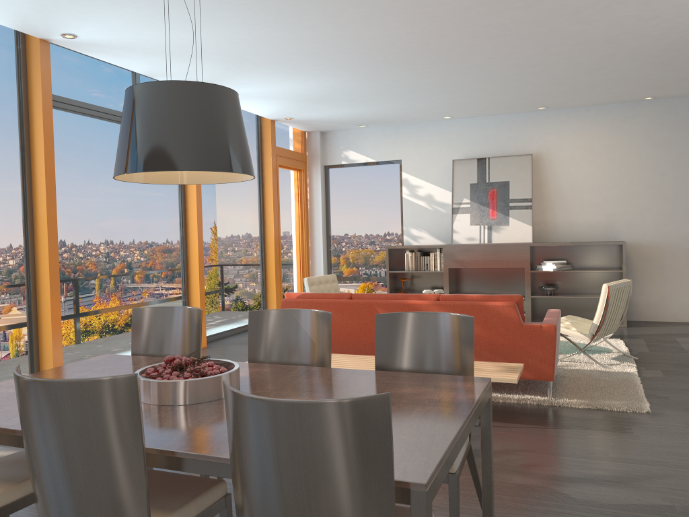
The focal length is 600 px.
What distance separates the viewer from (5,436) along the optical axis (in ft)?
6.90

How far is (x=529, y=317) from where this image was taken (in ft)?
28.0

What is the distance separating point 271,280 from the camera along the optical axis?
30.2 feet

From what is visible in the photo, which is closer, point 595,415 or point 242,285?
point 595,415

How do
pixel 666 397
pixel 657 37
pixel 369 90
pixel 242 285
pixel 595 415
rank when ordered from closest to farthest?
pixel 595 415 → pixel 666 397 → pixel 657 37 → pixel 369 90 → pixel 242 285

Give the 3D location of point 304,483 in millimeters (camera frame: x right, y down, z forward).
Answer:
(-96, 548, 1424)

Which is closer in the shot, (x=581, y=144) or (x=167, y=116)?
(x=167, y=116)

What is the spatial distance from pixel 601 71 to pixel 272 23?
4003 mm

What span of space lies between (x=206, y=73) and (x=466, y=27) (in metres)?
2.84

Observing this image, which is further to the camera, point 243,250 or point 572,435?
point 243,250

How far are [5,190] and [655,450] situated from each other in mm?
5310

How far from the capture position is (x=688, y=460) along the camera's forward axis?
11.3 ft

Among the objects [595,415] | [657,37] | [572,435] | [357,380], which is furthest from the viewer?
[657,37]

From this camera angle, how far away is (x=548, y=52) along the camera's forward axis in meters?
6.04

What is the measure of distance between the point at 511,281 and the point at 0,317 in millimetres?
6408

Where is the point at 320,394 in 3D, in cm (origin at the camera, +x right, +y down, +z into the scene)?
(-10, 57, 240)

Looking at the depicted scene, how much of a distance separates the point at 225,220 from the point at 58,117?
2.94 meters

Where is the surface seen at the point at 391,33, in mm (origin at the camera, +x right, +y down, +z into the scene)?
(420, -1971, 5364)

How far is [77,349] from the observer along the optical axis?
5.82 metres

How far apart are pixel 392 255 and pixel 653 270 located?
3.77 m

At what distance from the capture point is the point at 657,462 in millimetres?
3415

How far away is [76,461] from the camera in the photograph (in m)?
1.71

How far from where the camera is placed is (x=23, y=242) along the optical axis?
5.27 meters
